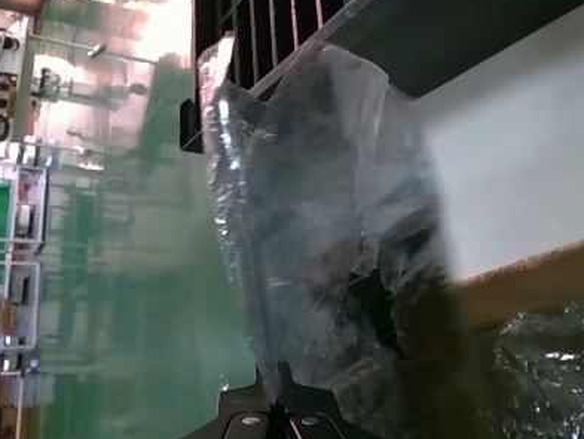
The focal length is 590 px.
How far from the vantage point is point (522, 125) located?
465 millimetres

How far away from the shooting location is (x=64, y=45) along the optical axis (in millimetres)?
5795

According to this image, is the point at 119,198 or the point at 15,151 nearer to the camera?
the point at 119,198

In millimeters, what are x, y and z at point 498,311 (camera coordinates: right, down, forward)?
(130, 58, 386)

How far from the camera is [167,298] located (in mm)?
3149

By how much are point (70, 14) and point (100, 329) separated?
3560mm

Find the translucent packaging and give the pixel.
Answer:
[329,216]

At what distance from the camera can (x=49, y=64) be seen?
592.4 centimetres

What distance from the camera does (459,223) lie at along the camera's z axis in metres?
0.511

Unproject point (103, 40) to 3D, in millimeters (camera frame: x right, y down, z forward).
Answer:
(-1605, -1514, 4753)

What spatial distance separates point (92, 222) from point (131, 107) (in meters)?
1.118

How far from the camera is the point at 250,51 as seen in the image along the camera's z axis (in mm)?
574

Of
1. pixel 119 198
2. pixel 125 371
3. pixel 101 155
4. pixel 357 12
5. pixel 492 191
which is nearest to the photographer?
pixel 357 12

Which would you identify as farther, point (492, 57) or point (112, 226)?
point (112, 226)

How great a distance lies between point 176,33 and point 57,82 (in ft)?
10.133

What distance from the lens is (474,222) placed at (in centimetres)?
49.8

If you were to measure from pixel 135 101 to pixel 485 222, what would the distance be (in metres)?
3.741

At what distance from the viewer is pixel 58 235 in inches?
222.47
